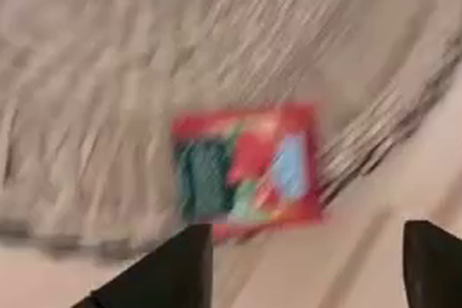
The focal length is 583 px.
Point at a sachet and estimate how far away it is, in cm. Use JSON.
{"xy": [247, 167], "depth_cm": 30.5}
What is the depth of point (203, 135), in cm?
30.3
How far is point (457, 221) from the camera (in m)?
0.348
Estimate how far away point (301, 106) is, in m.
0.313
